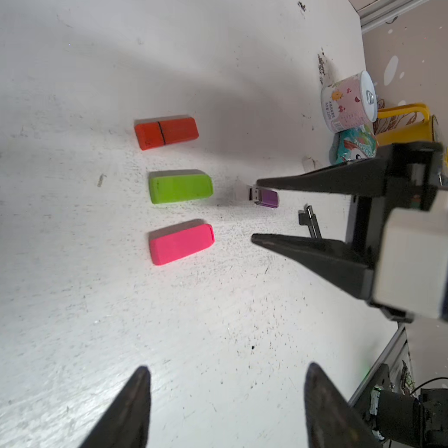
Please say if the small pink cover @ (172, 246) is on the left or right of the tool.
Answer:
Left
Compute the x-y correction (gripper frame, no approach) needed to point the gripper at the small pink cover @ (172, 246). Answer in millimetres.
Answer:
39 mm left; 27 mm down
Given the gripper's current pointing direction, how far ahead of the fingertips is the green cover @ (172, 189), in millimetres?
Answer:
136 mm
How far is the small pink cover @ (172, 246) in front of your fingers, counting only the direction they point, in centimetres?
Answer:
11.3 cm
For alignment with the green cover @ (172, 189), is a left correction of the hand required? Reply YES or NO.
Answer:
YES
